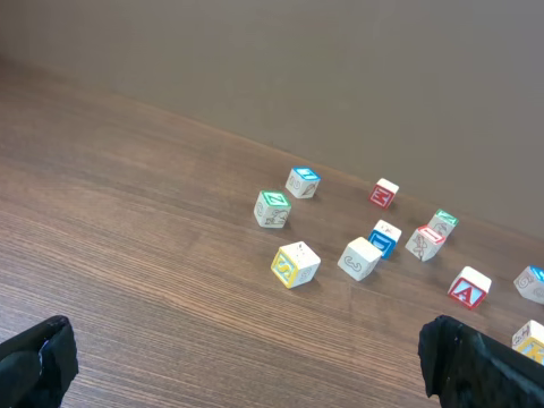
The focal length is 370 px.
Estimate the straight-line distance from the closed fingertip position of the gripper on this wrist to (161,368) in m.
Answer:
0.179

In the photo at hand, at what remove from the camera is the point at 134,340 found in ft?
0.825

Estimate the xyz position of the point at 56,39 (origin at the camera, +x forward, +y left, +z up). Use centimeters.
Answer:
(56.3, 34.2, 26.1)

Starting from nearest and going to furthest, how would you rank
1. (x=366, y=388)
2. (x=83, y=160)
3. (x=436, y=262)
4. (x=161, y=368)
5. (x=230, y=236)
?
1. (x=161, y=368)
2. (x=366, y=388)
3. (x=230, y=236)
4. (x=83, y=160)
5. (x=436, y=262)

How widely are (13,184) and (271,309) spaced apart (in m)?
0.274

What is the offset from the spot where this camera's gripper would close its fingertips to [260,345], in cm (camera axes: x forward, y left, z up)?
(18.8, 0.4, -7.5)

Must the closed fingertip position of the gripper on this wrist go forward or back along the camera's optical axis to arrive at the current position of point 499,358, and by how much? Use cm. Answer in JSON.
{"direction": "back", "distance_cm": 2.3}

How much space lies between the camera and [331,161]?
0.613 metres

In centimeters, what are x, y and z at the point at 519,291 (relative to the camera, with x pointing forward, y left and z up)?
(47.2, -31.1, -11.0)

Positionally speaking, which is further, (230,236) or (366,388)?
(230,236)

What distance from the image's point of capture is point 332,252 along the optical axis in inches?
16.44

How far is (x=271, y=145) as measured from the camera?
2.007ft

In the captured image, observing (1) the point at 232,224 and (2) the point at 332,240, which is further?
(2) the point at 332,240

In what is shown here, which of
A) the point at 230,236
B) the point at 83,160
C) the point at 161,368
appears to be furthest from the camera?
the point at 83,160

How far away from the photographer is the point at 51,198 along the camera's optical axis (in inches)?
13.43

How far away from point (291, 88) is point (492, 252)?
0.379m

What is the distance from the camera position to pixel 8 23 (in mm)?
557

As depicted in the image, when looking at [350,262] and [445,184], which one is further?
[445,184]

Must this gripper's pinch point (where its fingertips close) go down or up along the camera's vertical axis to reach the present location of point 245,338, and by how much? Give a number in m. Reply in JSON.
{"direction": "down", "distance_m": 0.070}

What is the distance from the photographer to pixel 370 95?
55.3cm

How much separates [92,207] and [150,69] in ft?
1.022

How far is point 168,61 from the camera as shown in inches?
22.16

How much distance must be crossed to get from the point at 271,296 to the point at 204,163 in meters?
0.230

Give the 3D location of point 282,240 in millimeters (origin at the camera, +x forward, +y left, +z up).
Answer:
(404, -11, -40)

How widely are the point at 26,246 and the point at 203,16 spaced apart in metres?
0.399

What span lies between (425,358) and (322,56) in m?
0.503

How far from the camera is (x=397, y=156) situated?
1.955 feet
